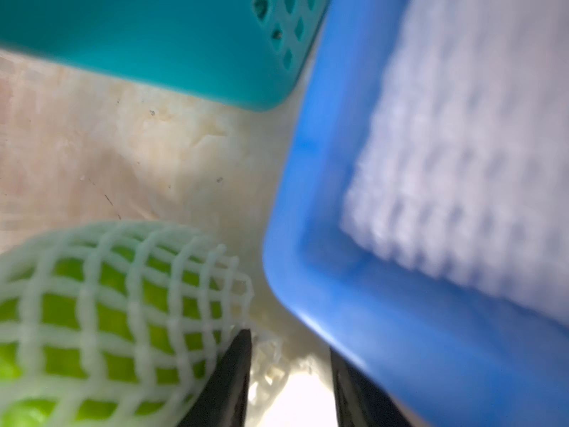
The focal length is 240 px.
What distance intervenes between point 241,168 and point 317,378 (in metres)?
0.099

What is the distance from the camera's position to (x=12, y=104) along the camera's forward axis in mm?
296

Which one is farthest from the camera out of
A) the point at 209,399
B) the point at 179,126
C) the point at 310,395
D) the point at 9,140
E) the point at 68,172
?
the point at 9,140

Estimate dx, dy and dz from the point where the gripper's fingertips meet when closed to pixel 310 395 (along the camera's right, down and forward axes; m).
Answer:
(0.010, 0.025, 0.009)

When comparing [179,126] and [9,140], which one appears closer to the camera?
[179,126]

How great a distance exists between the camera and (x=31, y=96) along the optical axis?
268mm

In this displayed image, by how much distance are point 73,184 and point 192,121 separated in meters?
0.151

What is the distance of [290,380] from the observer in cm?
11.0

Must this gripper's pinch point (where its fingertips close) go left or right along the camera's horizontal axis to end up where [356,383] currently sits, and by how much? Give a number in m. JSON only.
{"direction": "right", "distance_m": 0.020}

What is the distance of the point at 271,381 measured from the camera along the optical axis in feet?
0.376

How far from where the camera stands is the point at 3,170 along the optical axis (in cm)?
30.2

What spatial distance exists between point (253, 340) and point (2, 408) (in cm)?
8.3

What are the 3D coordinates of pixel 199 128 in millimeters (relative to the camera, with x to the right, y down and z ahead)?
(-51, -47, 143)

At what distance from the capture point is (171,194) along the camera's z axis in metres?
0.152

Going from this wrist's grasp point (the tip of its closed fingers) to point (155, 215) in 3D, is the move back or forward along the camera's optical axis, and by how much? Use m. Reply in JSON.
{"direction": "forward", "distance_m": 0.063}

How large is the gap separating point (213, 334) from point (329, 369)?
5.1 cm

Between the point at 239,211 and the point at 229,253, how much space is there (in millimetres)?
21

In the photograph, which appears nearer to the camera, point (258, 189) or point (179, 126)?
point (258, 189)

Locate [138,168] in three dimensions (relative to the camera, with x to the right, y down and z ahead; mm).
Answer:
(-104, -30, 170)

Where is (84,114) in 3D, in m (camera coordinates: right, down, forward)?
(-0.175, -0.081, 0.209)

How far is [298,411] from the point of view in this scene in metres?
0.108

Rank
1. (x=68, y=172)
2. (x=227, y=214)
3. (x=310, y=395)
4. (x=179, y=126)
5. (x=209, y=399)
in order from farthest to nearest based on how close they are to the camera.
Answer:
(x=68, y=172)
(x=179, y=126)
(x=227, y=214)
(x=310, y=395)
(x=209, y=399)

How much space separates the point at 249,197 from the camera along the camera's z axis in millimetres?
124

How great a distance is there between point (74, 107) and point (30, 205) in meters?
0.122

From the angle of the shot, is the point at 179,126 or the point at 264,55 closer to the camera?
the point at 264,55

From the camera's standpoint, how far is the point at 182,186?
5.82 inches

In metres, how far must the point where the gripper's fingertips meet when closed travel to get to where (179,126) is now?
0.133
